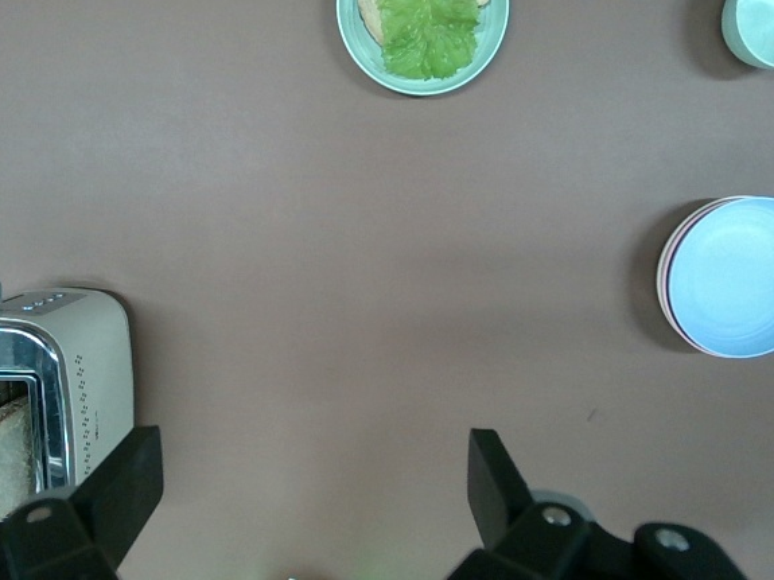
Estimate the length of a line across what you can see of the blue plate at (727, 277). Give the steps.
Physical size ≈ 19.4 cm
Edges: (714, 201), (714, 355)
Apparent size = 355 − 201 = 154 px
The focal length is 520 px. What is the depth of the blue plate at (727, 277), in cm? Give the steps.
Distance = focal length × physical size ÷ apparent size = 520 × 19.4 ÷ 154 = 65.5 cm
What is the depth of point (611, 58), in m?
0.633
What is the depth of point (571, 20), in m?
0.626
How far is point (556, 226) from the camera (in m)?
0.658
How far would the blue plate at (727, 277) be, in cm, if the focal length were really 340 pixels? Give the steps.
Distance = focal length × physical size ÷ apparent size = 340 × 19.4 ÷ 154 = 42.8 cm
